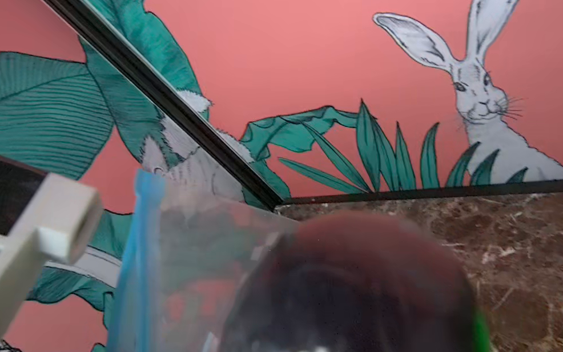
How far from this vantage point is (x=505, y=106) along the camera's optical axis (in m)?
0.457

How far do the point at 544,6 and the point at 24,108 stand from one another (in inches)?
27.96

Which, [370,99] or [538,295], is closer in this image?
[538,295]

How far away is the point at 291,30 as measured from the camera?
53.6 cm

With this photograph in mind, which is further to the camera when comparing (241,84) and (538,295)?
(241,84)

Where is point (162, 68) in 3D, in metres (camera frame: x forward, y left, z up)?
(0.738, 0.207, 0.179)

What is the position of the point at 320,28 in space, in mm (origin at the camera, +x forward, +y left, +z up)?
(509, -55, 181)

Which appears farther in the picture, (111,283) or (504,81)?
(111,283)

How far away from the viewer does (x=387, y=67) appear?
503 millimetres

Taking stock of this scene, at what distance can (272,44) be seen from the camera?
57.2cm

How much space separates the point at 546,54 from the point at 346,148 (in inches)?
13.32

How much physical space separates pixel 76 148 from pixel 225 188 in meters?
0.288

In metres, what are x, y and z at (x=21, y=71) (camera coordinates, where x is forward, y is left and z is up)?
(0.648, 0.383, 0.146)

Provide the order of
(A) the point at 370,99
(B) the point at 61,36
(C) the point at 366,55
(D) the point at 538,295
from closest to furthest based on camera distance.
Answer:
(D) the point at 538,295
(C) the point at 366,55
(A) the point at 370,99
(B) the point at 61,36

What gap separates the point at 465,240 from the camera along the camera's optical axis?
1.689 feet

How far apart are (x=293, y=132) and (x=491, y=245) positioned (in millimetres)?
375

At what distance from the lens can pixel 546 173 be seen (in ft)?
1.632

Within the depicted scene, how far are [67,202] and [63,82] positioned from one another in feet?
1.920

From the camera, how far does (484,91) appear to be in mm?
457

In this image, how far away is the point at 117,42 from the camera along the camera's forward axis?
0.722m

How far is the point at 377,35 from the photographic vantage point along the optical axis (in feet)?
1.563

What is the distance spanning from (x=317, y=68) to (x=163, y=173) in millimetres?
376

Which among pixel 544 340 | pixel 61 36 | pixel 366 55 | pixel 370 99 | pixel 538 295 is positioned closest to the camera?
pixel 544 340
